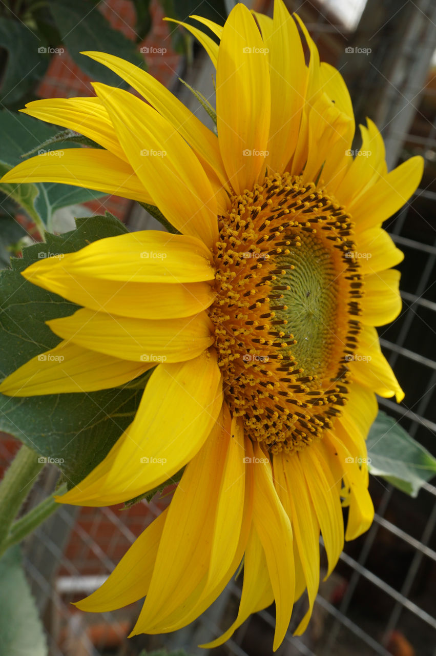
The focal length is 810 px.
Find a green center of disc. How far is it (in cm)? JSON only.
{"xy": [310, 303], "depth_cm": 34.9}
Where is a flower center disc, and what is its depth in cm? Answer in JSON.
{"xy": [286, 311], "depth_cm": 33.1}
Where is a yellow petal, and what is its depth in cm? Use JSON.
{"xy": [199, 532], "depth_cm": 27.7}
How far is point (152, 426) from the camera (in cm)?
25.0
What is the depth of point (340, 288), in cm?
37.3
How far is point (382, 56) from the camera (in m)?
0.456
